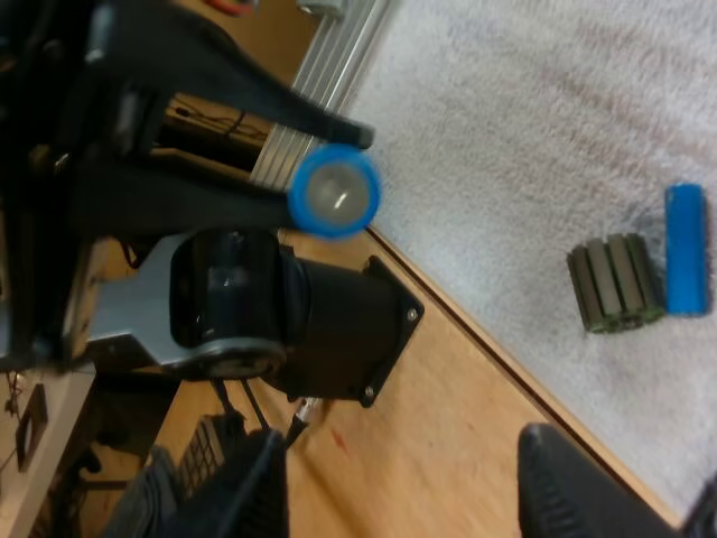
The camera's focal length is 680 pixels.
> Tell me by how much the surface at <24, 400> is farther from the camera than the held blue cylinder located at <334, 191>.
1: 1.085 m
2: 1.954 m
1: 1.085 m
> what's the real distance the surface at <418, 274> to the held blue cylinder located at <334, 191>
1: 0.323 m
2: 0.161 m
1: 0.323 m
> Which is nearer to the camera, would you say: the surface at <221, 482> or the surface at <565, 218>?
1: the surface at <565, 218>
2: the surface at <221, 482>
2: the surface at <221, 482>
